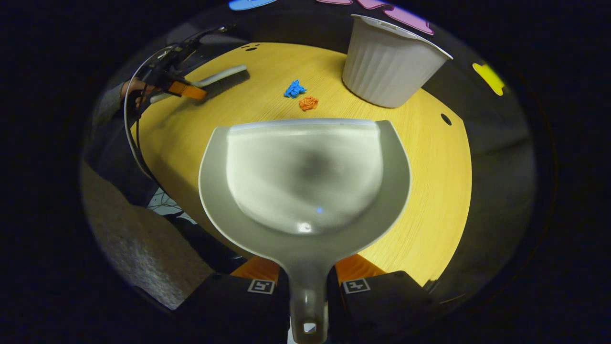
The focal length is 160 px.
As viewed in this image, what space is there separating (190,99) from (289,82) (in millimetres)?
307

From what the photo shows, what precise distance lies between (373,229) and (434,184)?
0.246 meters

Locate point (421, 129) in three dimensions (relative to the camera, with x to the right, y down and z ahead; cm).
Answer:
(28.7, -13.1, 28.6)

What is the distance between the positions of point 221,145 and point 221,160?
2.2 cm

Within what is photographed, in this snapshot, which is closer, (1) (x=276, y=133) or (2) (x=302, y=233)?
(2) (x=302, y=233)

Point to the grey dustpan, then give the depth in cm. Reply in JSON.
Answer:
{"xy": [305, 181], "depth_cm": 17.5}

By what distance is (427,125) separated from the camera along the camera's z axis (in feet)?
0.956

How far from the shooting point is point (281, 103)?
0.294 meters

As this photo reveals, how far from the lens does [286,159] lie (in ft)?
0.591

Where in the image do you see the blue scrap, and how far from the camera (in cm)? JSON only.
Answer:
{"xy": [295, 88], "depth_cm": 28.0}

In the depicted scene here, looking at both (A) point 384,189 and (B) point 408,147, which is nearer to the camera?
(A) point 384,189

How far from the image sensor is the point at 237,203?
0.540 feet

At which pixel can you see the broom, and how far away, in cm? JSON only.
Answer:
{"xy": [219, 79], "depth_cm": 24.8}

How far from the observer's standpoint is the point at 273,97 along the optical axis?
0.300 metres

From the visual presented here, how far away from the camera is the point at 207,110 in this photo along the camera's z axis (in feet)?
0.932

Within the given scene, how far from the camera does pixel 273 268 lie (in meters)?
0.094

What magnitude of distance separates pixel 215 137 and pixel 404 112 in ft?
1.352

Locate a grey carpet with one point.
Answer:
[138,253]

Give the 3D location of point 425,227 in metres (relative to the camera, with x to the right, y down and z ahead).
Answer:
(0.232, 0.115, 0.214)

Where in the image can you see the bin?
[389,62]

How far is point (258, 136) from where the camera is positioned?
18.3cm

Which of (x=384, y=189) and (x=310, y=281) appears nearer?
(x=310, y=281)
